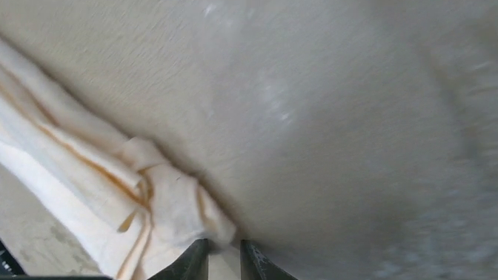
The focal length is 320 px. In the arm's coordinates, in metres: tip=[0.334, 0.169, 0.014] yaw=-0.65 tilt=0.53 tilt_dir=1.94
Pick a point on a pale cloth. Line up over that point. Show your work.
Pale cloth: at (135, 209)
Spot straight below the gripper: (223, 242)
Error right in the image ≈ -0.033 m
Error up in the image ≈ 0.019 m
Image right, in the arm's axes = (cos(yaw), sin(yaw)) = (cos(-0.65), sin(-0.65)) = (0.796, -0.605)
Image up, in the arm's axes = (-sin(yaw), cos(yaw)) = (0.605, 0.796)
Move = error right * image right + error up * image up = -0.033 * (0.796, -0.605) + 0.019 * (0.605, 0.796) = (-0.015, 0.035) m
Target = tip + move = (0.334, 0.169) + (-0.015, 0.035) = (0.319, 0.204) m
Length of the move = sqrt((-0.015)^2 + 0.035^2) = 0.038 m
Lined up already (within 0.02 m)? 0.038 >= 0.02, so no
